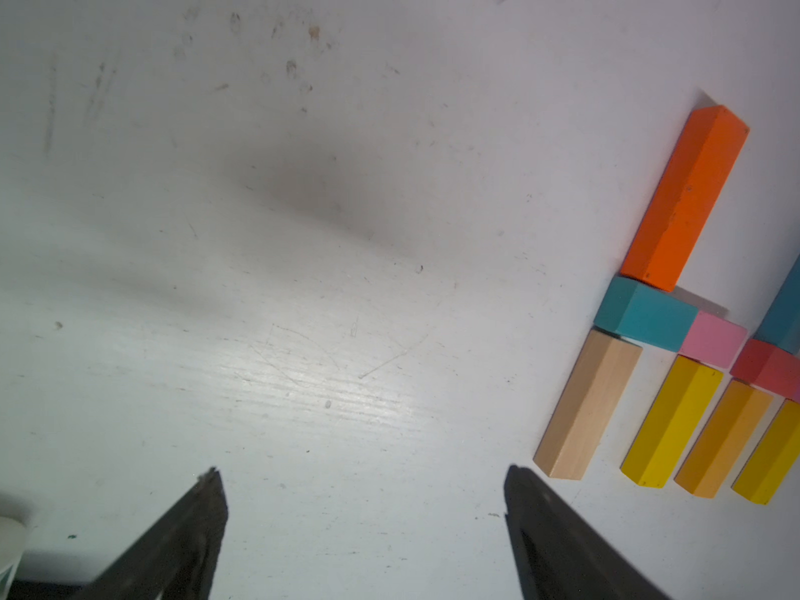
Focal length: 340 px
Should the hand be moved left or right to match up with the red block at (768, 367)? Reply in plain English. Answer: I'd say right.
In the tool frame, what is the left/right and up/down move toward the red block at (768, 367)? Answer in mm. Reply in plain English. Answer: To center the red block at (768, 367) on the tool axis, the gripper moves 291 mm to the right and 67 mm down.
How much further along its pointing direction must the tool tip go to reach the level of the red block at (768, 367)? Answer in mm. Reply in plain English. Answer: Estimated 135 mm.
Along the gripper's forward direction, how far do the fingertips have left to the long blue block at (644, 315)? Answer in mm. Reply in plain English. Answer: 101 mm in the pointing direction.
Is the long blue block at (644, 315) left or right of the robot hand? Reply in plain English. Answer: Right, no doubt.
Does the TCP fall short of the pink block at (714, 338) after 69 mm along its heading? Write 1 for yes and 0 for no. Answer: 1
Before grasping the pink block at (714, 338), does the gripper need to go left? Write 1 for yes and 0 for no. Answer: 0
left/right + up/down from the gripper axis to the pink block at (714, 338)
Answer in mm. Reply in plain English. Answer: You'd move 220 mm to the right and 32 mm down.
